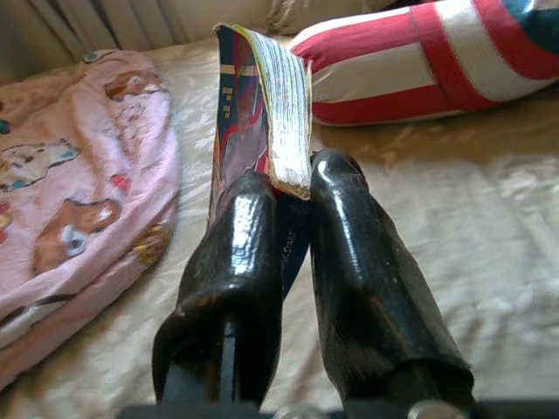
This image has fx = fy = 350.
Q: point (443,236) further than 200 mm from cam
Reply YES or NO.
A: YES
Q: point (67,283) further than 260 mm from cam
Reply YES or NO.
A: YES
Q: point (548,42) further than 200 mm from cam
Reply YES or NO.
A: YES
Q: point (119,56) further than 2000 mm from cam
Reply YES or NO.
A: NO
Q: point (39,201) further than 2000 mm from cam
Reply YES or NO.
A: NO
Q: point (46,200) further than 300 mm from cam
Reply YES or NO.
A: YES
